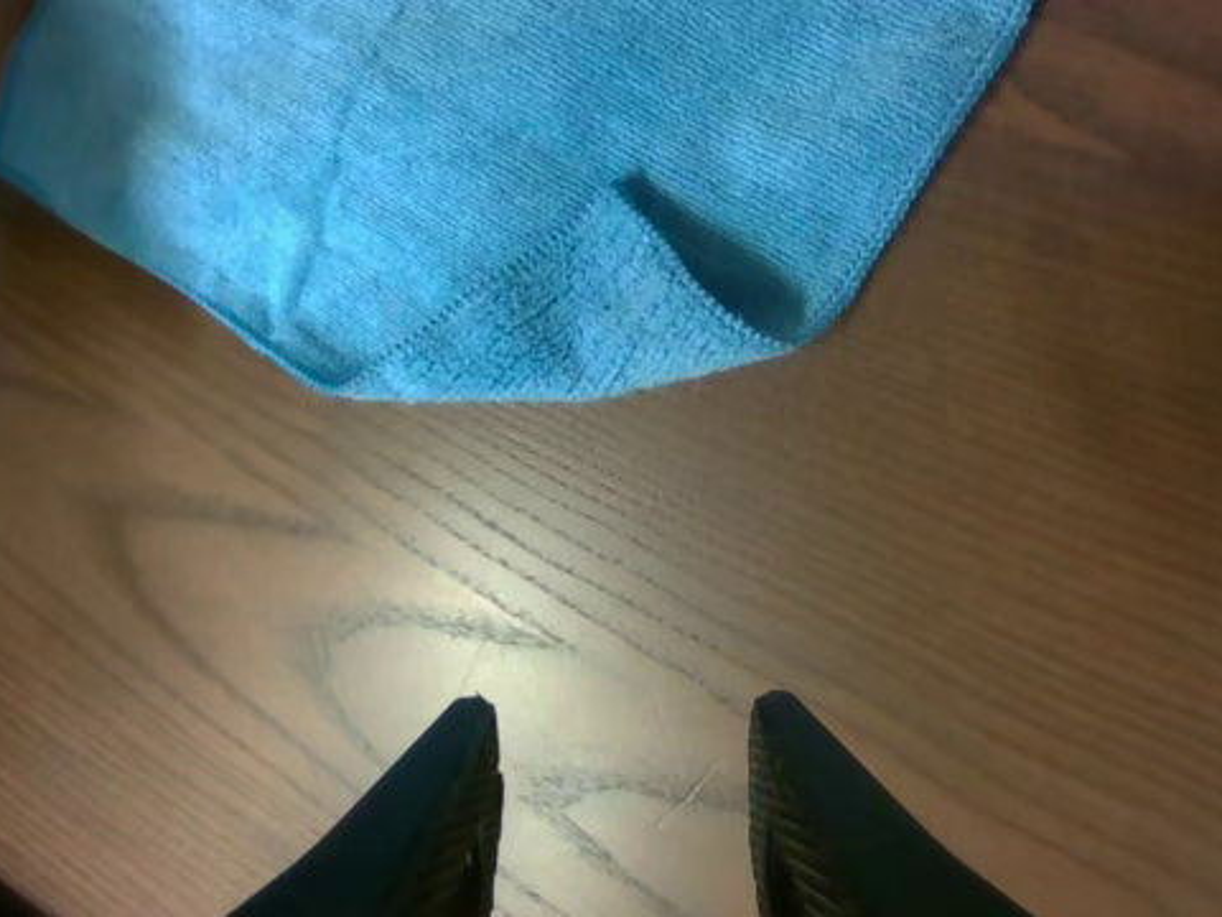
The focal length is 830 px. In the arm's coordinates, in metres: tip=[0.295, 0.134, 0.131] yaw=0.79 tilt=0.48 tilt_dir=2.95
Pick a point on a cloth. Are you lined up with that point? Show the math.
Cloth: at (495, 199)
Going straight down, the gripper lands at: (758, 564)
Gap right in the picture: about -0.076 m
Gap up in the picture: about 0.105 m
Picture right, in the arm's axes = (cos(yaw), sin(yaw)) = (cos(0.79), sin(0.79)) = (0.704, 0.710)
Picture up, in the arm's axes = (-sin(yaw), cos(yaw)) = (-0.710, 0.704)
Move = gap right * picture right + gap up * picture up = -0.076 * (0.704, 0.710) + 0.105 * (-0.710, 0.704) = (-0.128, 0.020) m
Target = tip + move = (0.295, 0.134) + (-0.128, 0.020) = (0.167, 0.154) m
Length of the move = sqrt((-0.128)^2 + 0.020^2) = 0.130 m
Lined up (within 0.02 m)? 0.130 >= 0.02, so no
